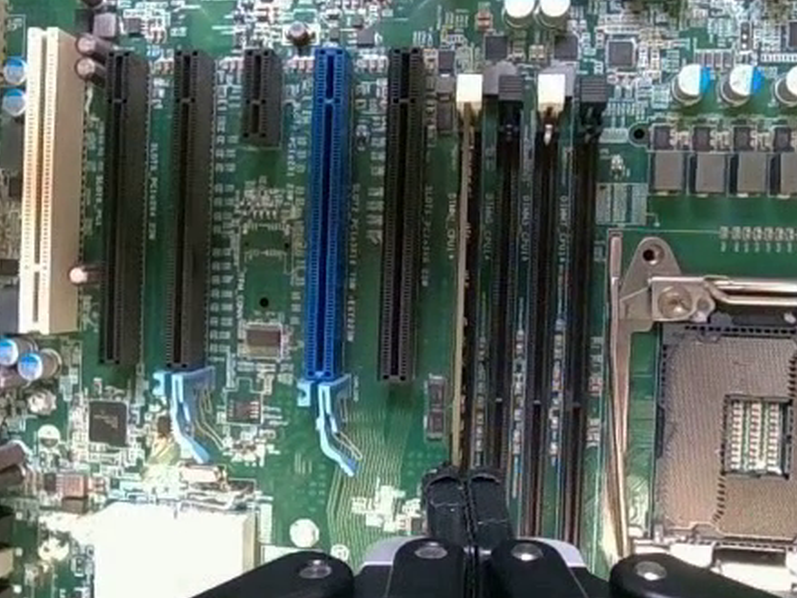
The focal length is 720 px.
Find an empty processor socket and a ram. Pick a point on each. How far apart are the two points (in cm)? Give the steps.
Empty processor socket: at (759, 421), depth ≈ 18.7 cm
Ram: at (464, 287), depth ≈ 19.4 cm
Difference in the image plane ≈ 8.5 cm
Depth difference = 19.4 - 18.7 = 0.7 cm
Straight-line distance = sqrt(difference in the image plane^2 + depth difference^2) = sqrt(8.5^2 + 0.7^2) = 8.5 cm
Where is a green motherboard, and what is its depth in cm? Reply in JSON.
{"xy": [263, 250], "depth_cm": 20.6}
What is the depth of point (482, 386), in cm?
19.5
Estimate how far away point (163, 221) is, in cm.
20.9
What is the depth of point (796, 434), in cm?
18.5
